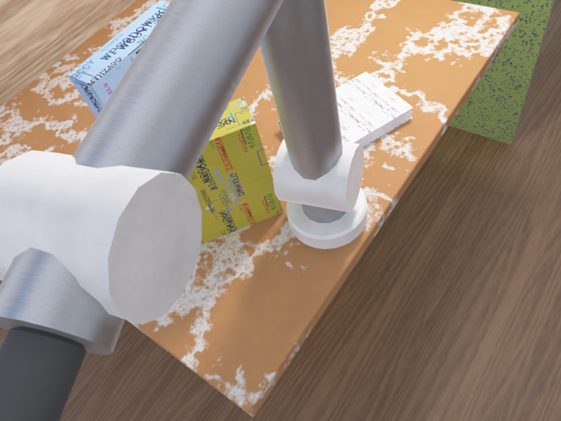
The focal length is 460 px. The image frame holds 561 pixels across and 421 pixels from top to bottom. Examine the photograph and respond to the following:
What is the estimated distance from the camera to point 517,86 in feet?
4.553

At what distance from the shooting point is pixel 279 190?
0.647 metres

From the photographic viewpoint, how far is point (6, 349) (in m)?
0.251

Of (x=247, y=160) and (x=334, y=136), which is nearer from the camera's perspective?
(x=334, y=136)

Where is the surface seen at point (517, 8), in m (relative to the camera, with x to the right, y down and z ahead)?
(0.622, -0.529, 1.218)

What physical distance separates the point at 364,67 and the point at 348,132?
0.210 m

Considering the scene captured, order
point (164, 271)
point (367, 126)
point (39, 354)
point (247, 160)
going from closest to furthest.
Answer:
point (39, 354) < point (164, 271) < point (247, 160) < point (367, 126)

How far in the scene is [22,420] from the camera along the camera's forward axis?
0.237 m

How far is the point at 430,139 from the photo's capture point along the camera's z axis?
2.627 ft

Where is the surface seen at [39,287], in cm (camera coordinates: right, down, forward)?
(-13.0, 4.1, 25.1)

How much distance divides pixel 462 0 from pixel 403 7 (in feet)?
1.200

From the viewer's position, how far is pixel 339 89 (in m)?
0.881

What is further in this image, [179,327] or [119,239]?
[179,327]

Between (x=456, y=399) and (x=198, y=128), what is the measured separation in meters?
1.092

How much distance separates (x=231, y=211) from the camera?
725mm

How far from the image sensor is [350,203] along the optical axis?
63.9 cm

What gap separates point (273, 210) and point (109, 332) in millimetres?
501

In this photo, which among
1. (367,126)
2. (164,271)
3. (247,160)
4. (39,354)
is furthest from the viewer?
(367,126)

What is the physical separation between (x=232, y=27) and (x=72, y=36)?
103.9 cm

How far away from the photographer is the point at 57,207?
0.261 metres

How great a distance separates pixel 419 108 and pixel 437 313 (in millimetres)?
660

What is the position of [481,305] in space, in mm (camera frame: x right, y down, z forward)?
(547, 259, 1266)
